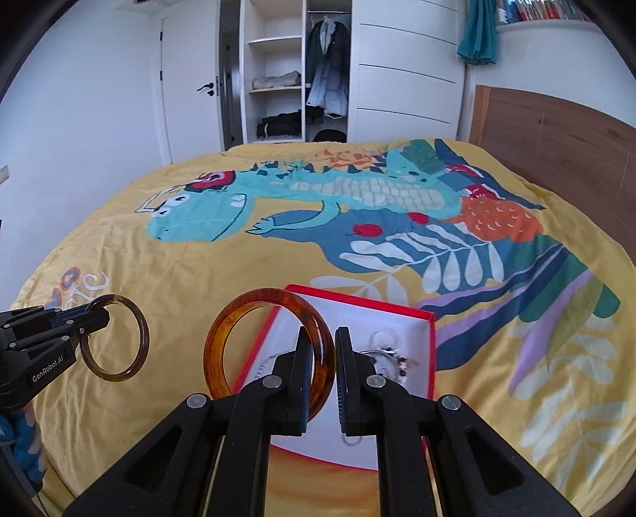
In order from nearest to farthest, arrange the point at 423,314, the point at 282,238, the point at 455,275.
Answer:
1. the point at 423,314
2. the point at 455,275
3. the point at 282,238

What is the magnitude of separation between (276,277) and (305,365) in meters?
0.318

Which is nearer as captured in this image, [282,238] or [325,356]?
[325,356]

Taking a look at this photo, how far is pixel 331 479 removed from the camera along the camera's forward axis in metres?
0.179

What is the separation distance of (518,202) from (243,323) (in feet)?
2.244

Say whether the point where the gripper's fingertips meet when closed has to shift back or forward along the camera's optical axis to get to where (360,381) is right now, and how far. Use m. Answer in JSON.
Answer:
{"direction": "back", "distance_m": 0.048}

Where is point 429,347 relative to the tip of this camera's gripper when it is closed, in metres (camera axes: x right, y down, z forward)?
(0.130, 0.058, 0.145)

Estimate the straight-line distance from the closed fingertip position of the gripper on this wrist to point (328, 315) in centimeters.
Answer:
21.1

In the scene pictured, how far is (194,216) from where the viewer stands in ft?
1.871

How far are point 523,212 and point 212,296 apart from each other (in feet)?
2.218

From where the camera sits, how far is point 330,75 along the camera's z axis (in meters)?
1.154

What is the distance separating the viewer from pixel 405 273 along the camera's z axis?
39.7 cm

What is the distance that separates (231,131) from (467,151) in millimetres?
1725

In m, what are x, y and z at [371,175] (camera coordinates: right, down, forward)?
(0.159, -0.318, 0.756)

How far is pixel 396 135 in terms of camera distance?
52.69 inches

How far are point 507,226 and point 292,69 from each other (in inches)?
73.49

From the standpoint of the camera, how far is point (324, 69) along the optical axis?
3.746ft

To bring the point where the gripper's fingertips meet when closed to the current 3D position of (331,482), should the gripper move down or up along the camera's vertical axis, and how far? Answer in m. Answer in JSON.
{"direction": "down", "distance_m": 0.171}

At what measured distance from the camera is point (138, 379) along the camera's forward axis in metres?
0.242

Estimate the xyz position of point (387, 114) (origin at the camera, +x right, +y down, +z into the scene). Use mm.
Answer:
(395, -966, 1253)

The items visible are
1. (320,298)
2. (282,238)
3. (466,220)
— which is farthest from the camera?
(466,220)

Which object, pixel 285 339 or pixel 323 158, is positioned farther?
pixel 323 158

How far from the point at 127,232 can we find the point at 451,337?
0.787 m

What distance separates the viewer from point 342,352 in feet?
0.326

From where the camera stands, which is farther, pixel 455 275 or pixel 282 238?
pixel 282 238

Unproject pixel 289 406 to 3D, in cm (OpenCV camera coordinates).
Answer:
(-1.1, 4.3, 6.9)

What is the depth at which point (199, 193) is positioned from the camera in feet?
2.224
